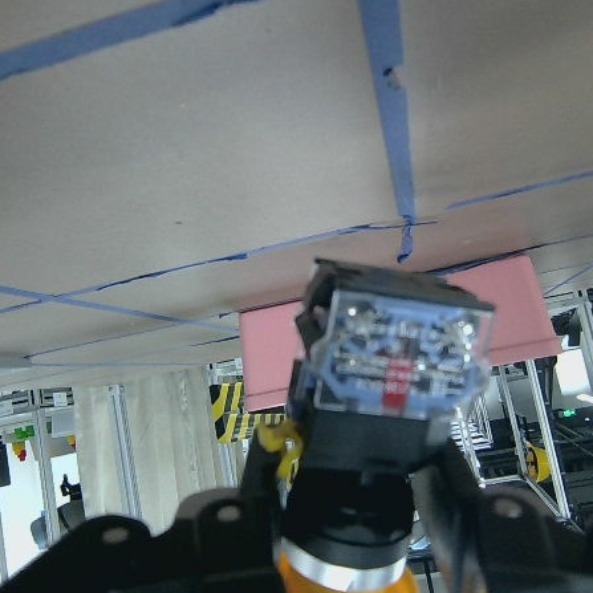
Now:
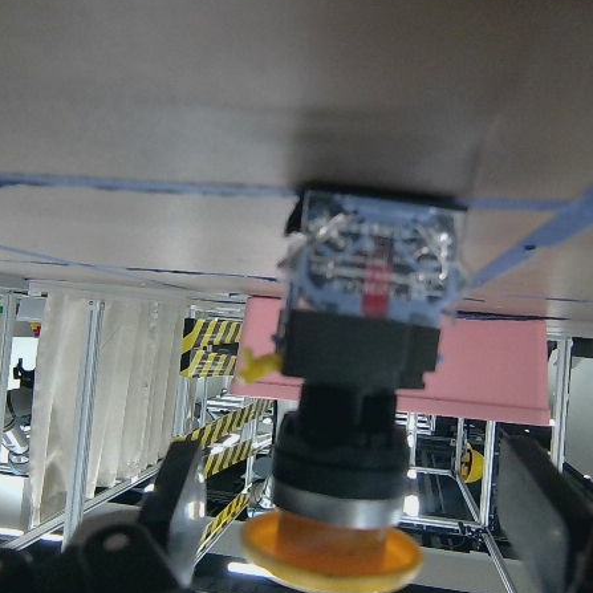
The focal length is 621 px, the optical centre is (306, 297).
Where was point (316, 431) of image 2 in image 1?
moved
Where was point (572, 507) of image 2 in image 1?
on the gripper
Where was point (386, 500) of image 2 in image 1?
moved
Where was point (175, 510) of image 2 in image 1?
on the gripper
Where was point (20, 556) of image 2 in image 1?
on the gripper
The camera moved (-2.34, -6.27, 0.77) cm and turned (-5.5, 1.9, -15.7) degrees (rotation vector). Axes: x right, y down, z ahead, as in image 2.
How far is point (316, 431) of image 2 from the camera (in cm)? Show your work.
In image 1: it moved, so can't triangulate
Depth ≈ 13.0 cm
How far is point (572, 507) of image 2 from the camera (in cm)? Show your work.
In image 1: it moves with the camera, so can't triangulate
Depth ≈ 11.1 cm
